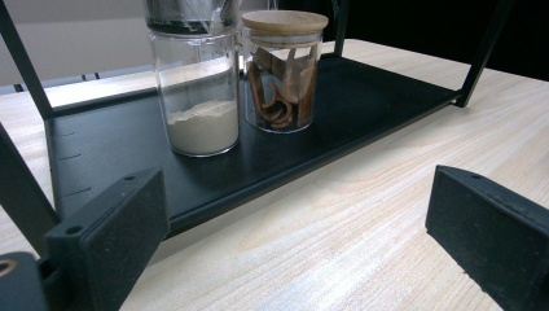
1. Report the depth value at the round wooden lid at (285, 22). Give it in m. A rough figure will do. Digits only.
0.20
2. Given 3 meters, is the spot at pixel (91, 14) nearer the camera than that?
yes
